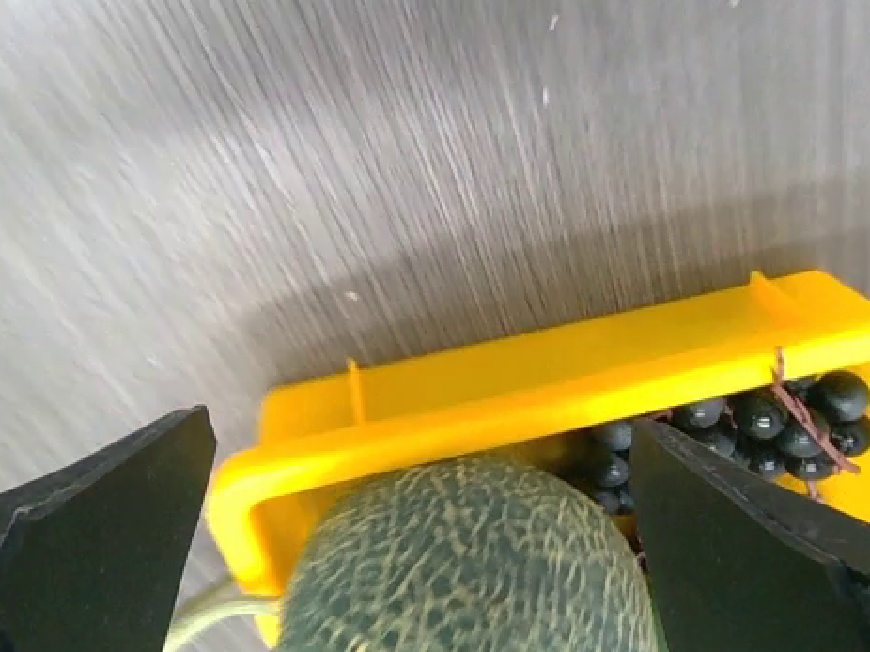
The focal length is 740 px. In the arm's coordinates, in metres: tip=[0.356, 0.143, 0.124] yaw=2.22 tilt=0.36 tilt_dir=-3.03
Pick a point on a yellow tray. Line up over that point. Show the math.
Yellow tray: at (512, 393)
Going straight down, the gripper lands at: (358, 223)
Offset right in the image: about 0.039 m
Offset up in the image: about -0.037 m
Image right, in the arm's axes = (cos(yaw), sin(yaw)) = (cos(2.22), sin(2.22)) = (-0.605, 0.797)
Image up, in the arm's axes = (-sin(yaw), cos(yaw)) = (-0.797, -0.605)
Move = offset right * image right + offset up * image up = 0.039 * (-0.605, 0.797) + (-0.037) * (-0.797, -0.605) = (0.006, 0.053) m
New position = tip + move = (0.356, 0.143) + (0.006, 0.053) = (0.362, 0.196) m
Distance to move = sqrt(0.006^2 + 0.053^2) = 0.053 m
Lined up already (within 0.02 m)? 0.053 >= 0.02, so no
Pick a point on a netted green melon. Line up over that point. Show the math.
Netted green melon: at (466, 651)
Going straight down, the gripper lands at: (358, 223)
Offset right in the image: about 0.009 m
Offset up in the image: about -0.057 m
Image right, in the arm's axes = (cos(yaw), sin(yaw)) = (cos(2.22), sin(2.22)) = (-0.605, 0.797)
Image up, in the arm's axes = (-sin(yaw), cos(yaw)) = (-0.797, -0.605)
Move = offset right * image right + offset up * image up = 0.009 * (-0.605, 0.797) + (-0.057) * (-0.797, -0.605) = (0.040, 0.042) m
New position = tip + move = (0.356, 0.143) + (0.040, 0.042) = (0.396, 0.185) m
Distance to move = sqrt(0.040^2 + 0.042^2) = 0.058 m
Lined up already (within 0.02 m)? 0.058 >= 0.02, so no
